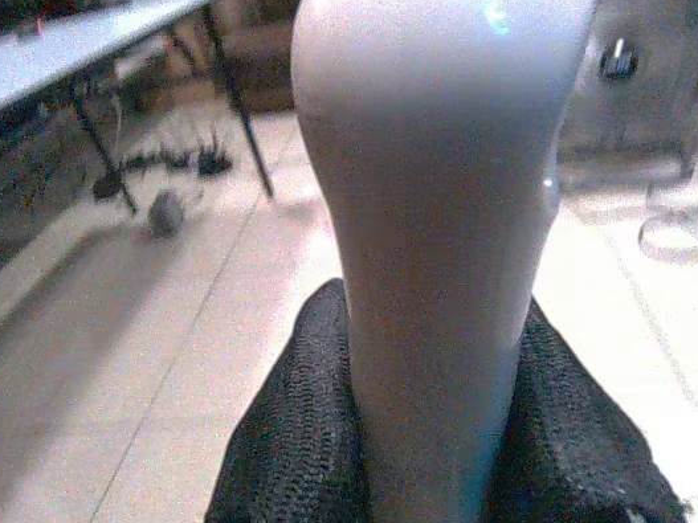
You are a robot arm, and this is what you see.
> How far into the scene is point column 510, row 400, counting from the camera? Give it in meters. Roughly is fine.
0.06m
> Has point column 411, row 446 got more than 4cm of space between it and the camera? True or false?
true
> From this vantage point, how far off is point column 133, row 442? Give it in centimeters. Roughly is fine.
102cm
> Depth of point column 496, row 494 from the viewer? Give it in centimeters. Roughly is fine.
7cm
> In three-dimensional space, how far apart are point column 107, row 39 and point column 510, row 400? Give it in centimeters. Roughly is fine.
122cm
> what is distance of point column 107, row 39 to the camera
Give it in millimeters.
1083mm
